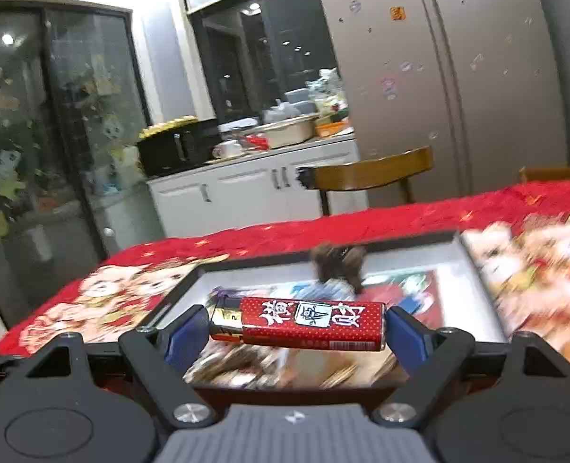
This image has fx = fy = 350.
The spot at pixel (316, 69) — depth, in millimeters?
2040 millimeters
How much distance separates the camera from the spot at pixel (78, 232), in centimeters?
176 centimeters
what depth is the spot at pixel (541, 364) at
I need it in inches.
3 inches
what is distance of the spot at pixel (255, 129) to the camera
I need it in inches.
82 inches
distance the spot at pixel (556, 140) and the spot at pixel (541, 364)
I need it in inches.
59 inches
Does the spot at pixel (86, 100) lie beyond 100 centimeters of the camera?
Yes
